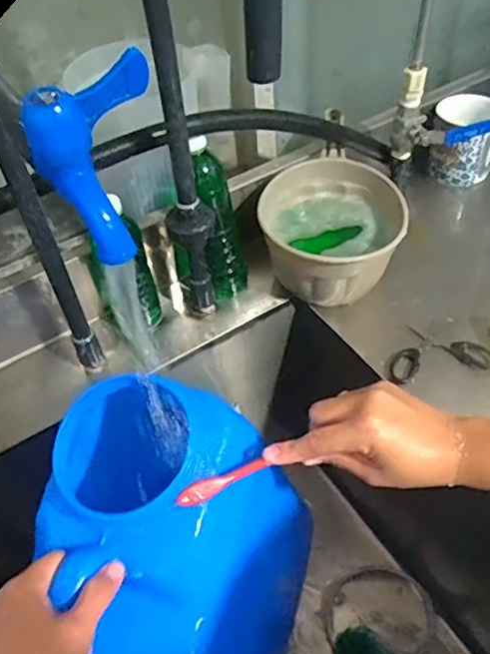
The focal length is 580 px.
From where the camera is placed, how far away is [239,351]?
2.394 feet

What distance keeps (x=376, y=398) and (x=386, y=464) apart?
0.048 meters

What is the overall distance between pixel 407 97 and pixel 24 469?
24.16 inches

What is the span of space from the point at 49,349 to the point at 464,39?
0.772m

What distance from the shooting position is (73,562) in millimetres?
399

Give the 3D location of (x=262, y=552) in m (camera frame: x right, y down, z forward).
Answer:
(0.016, 0.199, 0.505)

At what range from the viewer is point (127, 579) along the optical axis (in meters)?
0.404

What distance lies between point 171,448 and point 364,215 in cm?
43.5

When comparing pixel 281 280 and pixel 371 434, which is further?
pixel 281 280

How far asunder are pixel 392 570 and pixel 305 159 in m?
0.599

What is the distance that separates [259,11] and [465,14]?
2.432 feet

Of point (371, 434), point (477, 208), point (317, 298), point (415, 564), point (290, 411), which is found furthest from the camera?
point (290, 411)

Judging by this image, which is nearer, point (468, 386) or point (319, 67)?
point (468, 386)

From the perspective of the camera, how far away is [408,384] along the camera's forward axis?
636mm

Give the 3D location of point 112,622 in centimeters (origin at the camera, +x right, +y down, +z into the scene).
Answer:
(-9.2, 20.4, 39.6)

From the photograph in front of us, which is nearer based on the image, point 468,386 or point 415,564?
point 468,386

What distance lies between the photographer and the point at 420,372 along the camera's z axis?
0.648 meters

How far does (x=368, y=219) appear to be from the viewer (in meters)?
0.715

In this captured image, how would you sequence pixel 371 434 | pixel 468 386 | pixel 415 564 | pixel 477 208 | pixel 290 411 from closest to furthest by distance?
pixel 371 434
pixel 468 386
pixel 415 564
pixel 477 208
pixel 290 411

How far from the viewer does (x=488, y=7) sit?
3.001 feet

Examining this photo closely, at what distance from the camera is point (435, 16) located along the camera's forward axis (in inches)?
33.88

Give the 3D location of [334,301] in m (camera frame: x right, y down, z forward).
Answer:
(0.111, -0.032, 0.709)

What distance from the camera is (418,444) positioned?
0.411 m
